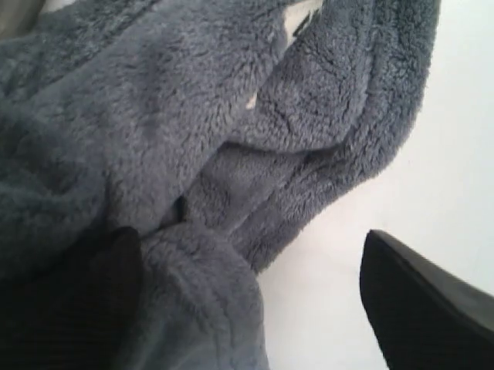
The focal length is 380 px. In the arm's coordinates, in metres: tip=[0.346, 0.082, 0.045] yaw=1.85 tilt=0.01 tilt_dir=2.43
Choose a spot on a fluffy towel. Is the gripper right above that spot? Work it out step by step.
Fluffy towel: at (203, 125)
Going straight down, the gripper lands at: (248, 219)
Offset right in the picture ≈ -0.016 m
Offset up in the picture ≈ 0.043 m
Picture right, in the arm's axes = (cos(yaw), sin(yaw)) = (cos(1.85), sin(1.85)) = (-0.276, 0.961)
Picture up, in the arm's axes = (-sin(yaw), cos(yaw)) = (-0.961, -0.276)
Move = offset right · picture right + offset up · picture up = -0.016 · (-0.276, 0.961) + 0.043 · (-0.961, -0.276) = (-0.037, -0.027) m
Target = tip + move = (0.346, 0.082) + (-0.037, -0.027) = (0.309, 0.055) m
Length of the move = √((-0.037)² + (-0.027)²) = 0.046 m
Lined up (within 0.02 m)? 0.046 ≥ 0.02, so no
